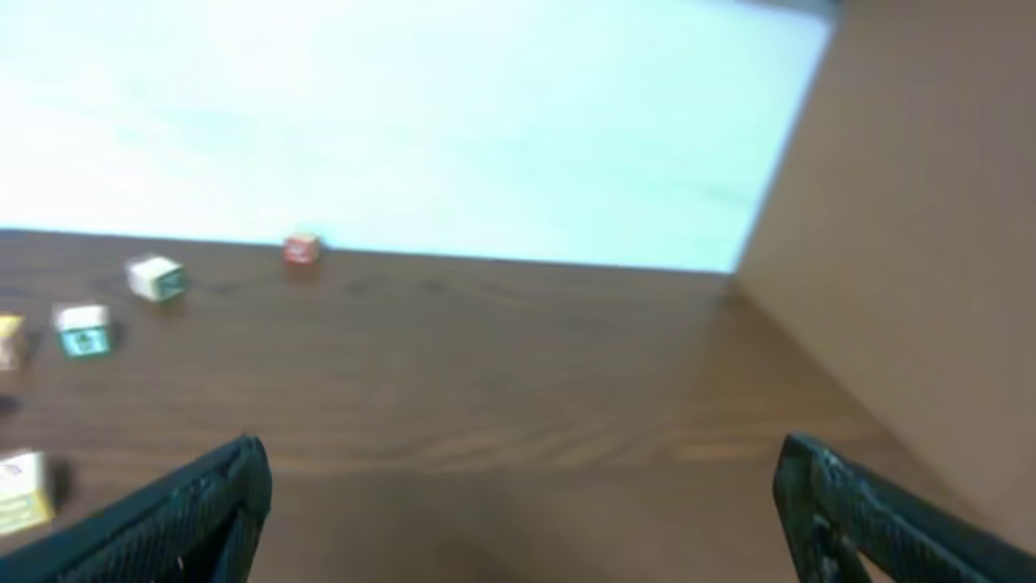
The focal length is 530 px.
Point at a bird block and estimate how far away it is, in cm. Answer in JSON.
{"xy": [156, 276], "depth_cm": 49.1}
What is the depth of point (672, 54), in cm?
61.0
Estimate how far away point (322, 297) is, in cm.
55.9
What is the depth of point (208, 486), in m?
0.08
